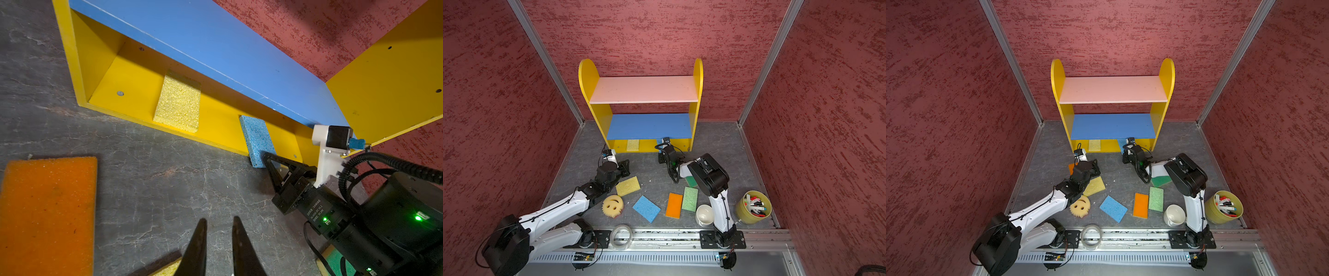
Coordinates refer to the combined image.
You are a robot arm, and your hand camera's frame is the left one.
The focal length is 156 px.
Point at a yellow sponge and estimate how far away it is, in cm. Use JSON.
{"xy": [178, 102], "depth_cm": 28.7}
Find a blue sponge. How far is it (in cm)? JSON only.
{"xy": [256, 140], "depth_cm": 35.3}
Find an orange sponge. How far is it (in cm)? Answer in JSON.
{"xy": [48, 209], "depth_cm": 14.9}
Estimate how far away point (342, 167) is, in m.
0.225
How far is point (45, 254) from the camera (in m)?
0.136
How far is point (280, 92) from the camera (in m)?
0.248
